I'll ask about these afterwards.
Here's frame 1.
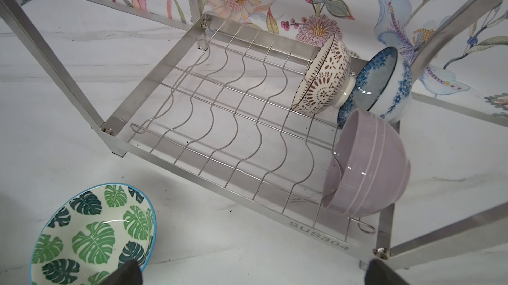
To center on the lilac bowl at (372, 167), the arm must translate right.
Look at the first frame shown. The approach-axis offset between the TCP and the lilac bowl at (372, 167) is 11.2 centimeters.
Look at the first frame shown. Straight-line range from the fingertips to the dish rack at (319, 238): 18.2 centimeters.
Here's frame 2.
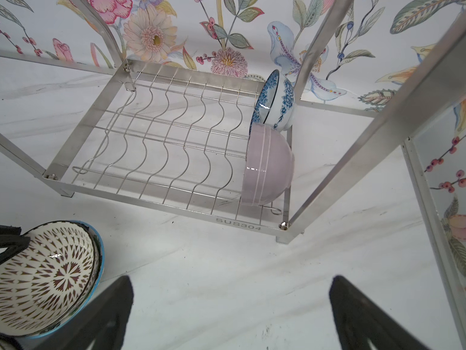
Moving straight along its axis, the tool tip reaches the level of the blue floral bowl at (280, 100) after 25.7 centimeters.
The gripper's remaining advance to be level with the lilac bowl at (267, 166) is 16.1 centimeters.
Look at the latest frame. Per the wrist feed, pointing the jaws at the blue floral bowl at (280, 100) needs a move up.
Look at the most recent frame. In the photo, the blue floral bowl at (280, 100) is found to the right of the gripper.
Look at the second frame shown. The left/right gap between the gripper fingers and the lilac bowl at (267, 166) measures 4.8 centimeters right.
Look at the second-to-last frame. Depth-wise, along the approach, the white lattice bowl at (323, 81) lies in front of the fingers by 23.2 centimeters.
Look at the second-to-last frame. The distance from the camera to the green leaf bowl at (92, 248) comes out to 27.5 centimeters.
